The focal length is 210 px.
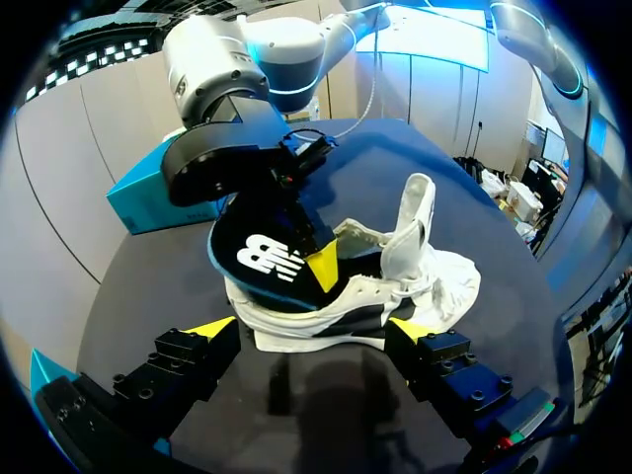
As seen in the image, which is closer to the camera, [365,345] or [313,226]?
[313,226]

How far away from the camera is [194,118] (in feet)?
0.461

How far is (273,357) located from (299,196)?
180 millimetres

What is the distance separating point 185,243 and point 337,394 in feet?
1.210

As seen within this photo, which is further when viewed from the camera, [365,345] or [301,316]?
[365,345]

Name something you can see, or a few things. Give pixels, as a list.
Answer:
- shoe (434, 281)

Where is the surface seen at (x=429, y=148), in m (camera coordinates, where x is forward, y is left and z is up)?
(0.563, -0.380, 0.309)

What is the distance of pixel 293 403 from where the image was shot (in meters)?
0.172

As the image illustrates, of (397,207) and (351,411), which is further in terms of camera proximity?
(397,207)

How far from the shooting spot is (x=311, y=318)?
0.160 m

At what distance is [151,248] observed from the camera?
0.362 meters

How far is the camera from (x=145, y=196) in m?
0.328

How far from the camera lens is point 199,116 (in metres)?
0.140

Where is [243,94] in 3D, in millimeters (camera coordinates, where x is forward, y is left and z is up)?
(140, 61, 129)

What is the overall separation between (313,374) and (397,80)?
7.332 feet

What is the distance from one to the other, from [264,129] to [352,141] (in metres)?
0.555

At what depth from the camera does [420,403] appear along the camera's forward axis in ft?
0.498

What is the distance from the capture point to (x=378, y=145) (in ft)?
1.911
